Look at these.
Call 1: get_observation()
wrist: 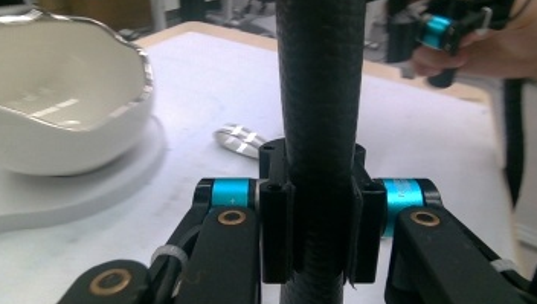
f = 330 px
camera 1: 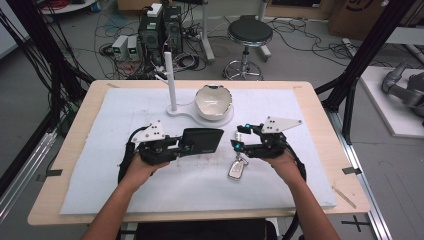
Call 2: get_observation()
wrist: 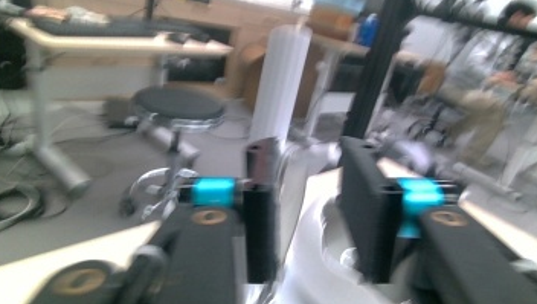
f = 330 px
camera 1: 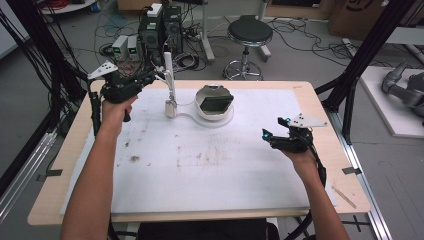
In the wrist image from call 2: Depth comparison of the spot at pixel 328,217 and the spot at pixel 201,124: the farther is the spot at pixel 201,124.
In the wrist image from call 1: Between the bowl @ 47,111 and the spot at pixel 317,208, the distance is 29.3 centimetres.
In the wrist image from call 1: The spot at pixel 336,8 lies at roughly 7.1 centimetres from the camera.
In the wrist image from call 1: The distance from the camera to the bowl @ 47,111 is 29.0 centimetres.
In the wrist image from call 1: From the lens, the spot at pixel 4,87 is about 26.5 centimetres away.
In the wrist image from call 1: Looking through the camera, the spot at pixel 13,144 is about 21.1 centimetres away.
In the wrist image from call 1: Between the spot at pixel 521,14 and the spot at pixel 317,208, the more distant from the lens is the spot at pixel 521,14.
